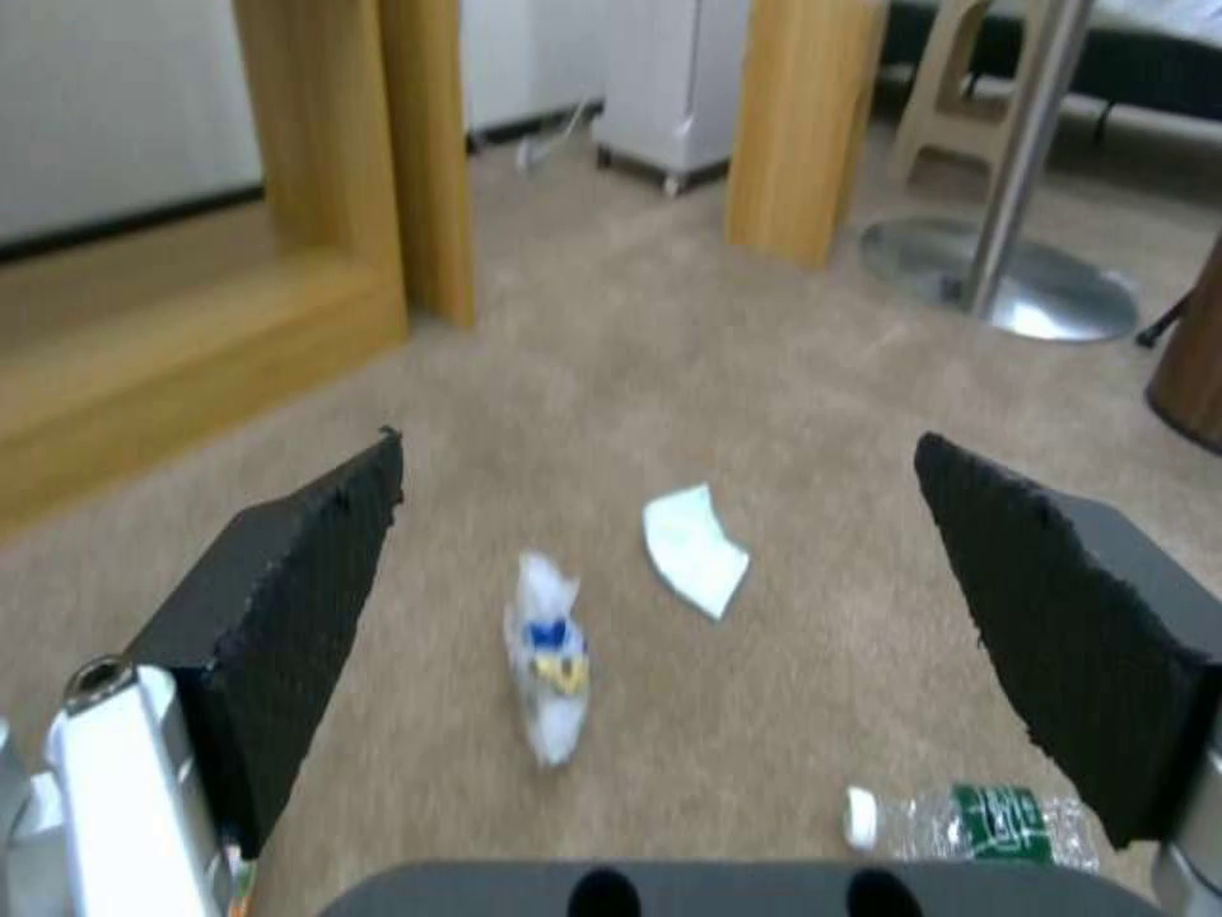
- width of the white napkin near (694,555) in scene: 8.9 centimeters
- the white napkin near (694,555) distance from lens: 69.0 centimeters
